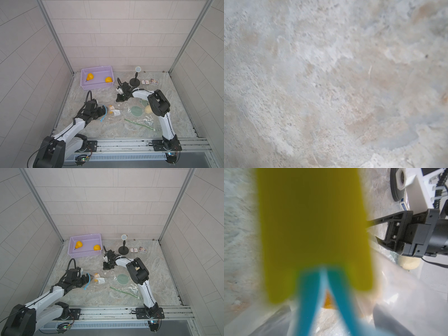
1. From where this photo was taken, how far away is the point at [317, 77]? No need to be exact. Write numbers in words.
eleven centimetres
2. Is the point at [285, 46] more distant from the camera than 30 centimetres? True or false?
false
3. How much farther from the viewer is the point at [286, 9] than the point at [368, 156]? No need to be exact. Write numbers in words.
four centimetres
